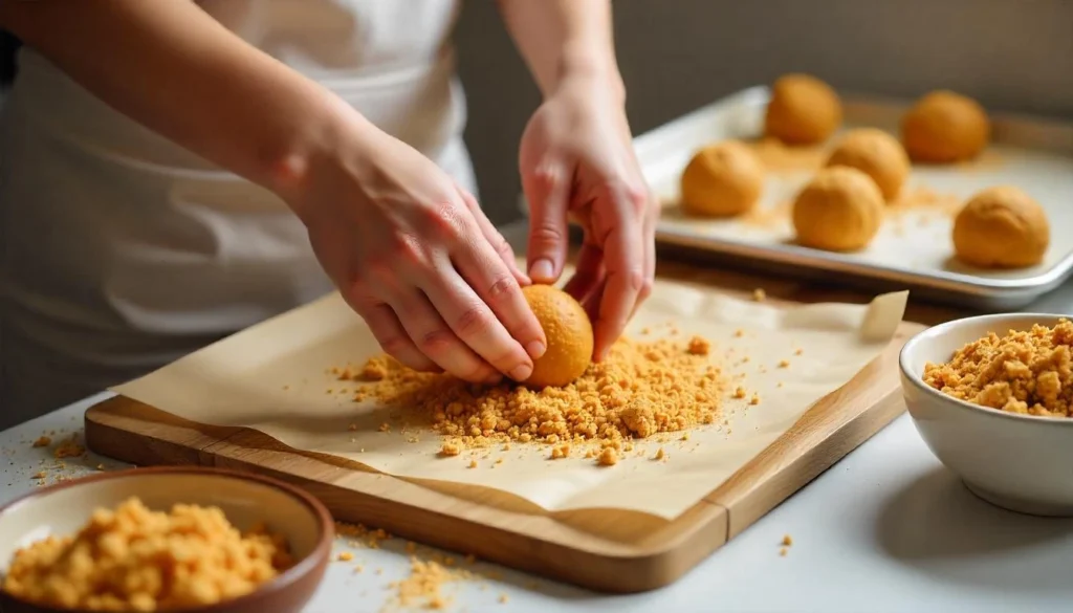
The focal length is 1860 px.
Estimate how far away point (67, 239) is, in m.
1.12
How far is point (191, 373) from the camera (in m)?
1.00
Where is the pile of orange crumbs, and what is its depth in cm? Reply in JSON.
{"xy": [563, 411], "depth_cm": 93.8}
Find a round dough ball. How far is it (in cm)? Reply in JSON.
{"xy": [560, 336], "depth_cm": 95.3}
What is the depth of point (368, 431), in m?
0.94
